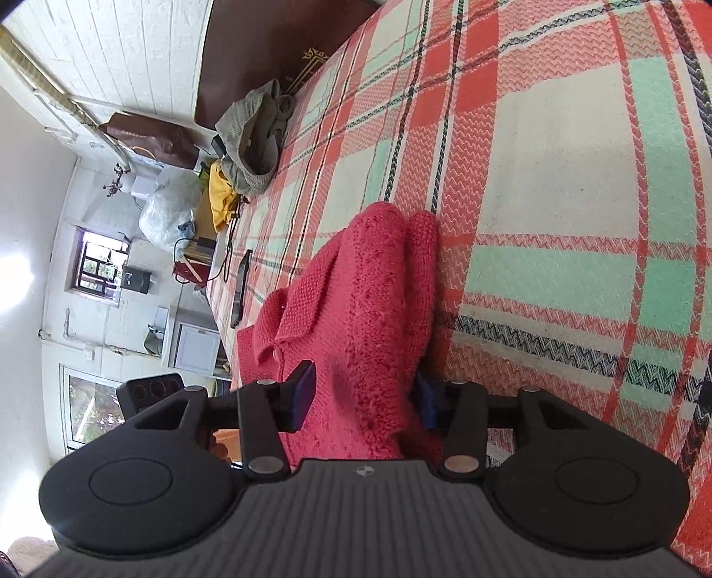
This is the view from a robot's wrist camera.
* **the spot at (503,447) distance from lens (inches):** 3.9
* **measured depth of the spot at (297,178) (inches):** 17.1
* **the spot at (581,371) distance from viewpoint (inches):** 3.6
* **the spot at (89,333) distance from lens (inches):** 79.9
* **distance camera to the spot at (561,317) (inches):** 4.1
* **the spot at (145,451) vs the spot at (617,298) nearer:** spot at (145,451)
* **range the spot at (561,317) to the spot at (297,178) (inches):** 15.8
